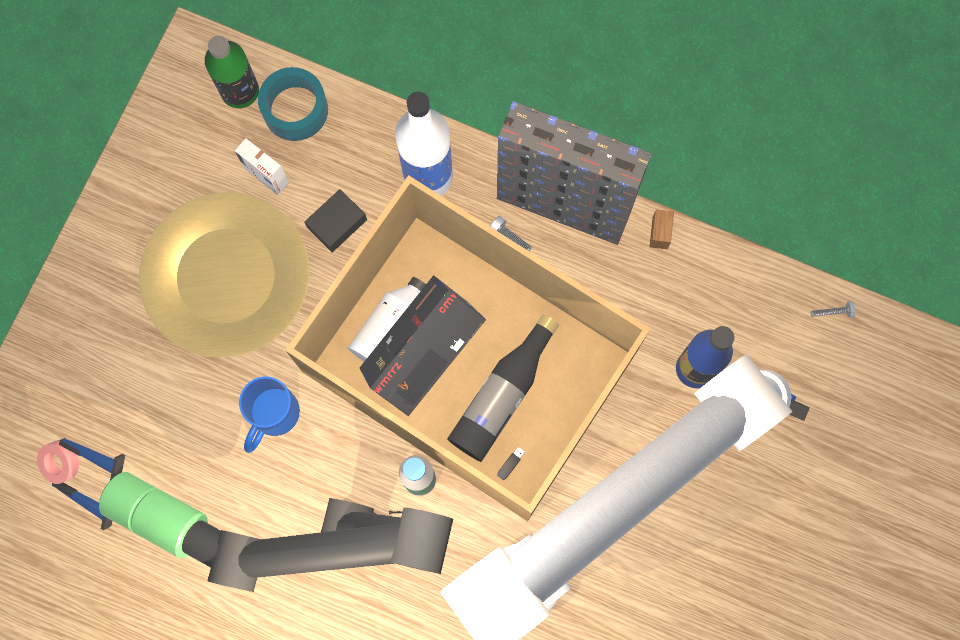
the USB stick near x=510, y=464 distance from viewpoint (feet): 6
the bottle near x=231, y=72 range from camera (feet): 6
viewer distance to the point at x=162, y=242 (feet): 7
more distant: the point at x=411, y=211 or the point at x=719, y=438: point at x=411, y=211
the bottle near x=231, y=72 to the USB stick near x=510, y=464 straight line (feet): 2
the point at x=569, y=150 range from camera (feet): 6
